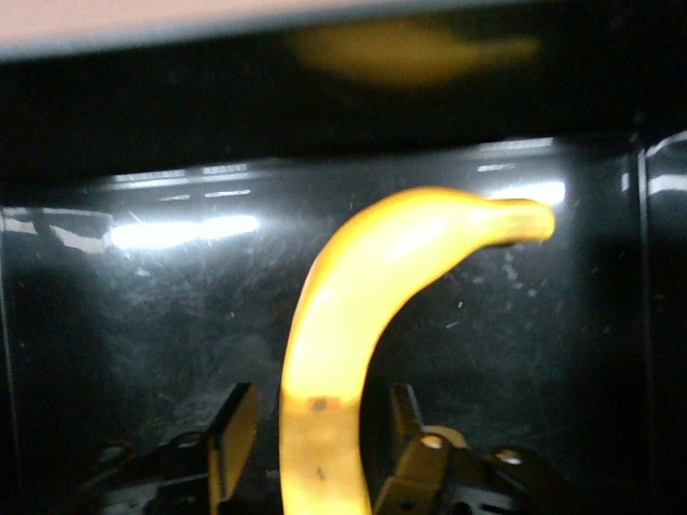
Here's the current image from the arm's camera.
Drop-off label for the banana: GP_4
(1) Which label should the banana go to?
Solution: The banana should go to GP_4.
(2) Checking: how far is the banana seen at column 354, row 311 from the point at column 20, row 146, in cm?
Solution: around 13.0 cm
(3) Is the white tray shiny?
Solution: It's shiny, but black, not white.
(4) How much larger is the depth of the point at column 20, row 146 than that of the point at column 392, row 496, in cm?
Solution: around 5.8 cm
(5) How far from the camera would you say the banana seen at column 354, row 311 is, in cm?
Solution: around 13.0 cm
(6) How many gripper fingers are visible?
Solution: Two fingers.
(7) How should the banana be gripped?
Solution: Grip it gently around the middle so it doesn't get squashed or slip.
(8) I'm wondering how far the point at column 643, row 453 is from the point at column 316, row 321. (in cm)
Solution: around 15.4 cm
